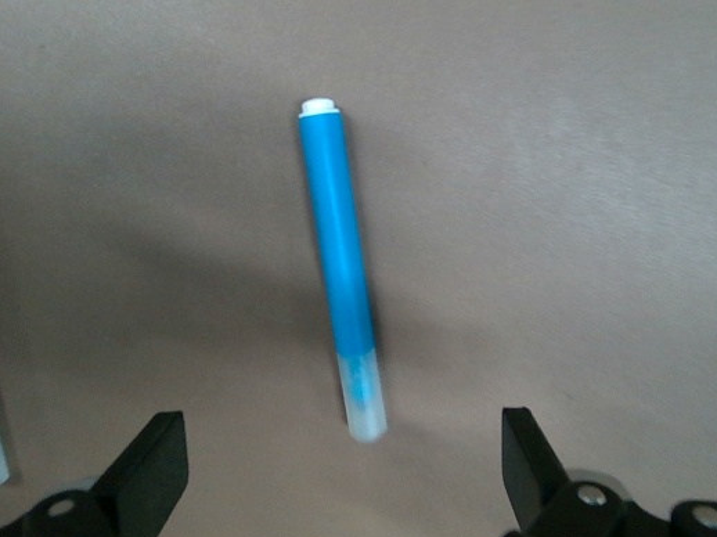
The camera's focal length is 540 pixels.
gripper advance to level with the blue marker at (323, 137) = 3cm
TCP centering move for the blue marker at (323, 137) = 1cm left and 9cm up
